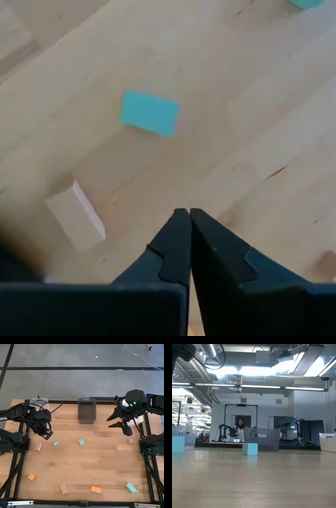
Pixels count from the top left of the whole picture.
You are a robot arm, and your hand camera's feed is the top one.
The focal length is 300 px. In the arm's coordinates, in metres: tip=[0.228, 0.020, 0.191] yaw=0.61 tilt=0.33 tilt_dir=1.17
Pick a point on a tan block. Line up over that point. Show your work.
Tan block: pixel (77, 217)
Going straight down, the gripper lands at: (109, 157)
Offset right in the image ~ -0.035 m
Offset up in the image ~ -0.054 m
Image right, in the arm's axes = (cos(yaw), sin(yaw)) = (cos(0.61), sin(0.61)) = (0.820, 0.573)
Image up, in the arm's axes = (-sin(yaw), cos(yaw)) = (-0.573, 0.820)
Move = offset right * image right + offset up * image up = -0.035 * (0.820, 0.573) + (-0.054) * (-0.573, 0.820) = (0.002, -0.064) m
New position = tip + move = (0.228, 0.020) + (0.002, -0.064) = (0.230, -0.044) m
Length of the move = sqrt(0.002**2 + (-0.064)**2) = 0.064 m
Lined up already (within 0.02 m)? 0.064 >= 0.02, so no
